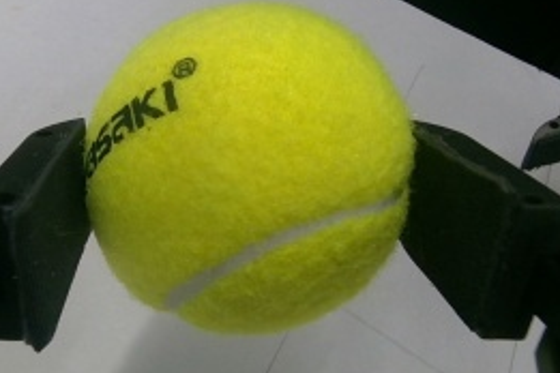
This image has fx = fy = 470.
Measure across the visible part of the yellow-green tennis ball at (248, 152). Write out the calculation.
Real size: about 5.3 cm
Edge pixels: (248, 3), (248, 331)
Size in pixels = 331 - 3 = 328 px
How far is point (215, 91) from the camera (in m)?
0.06
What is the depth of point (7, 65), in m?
0.24
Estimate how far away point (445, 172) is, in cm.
8.6
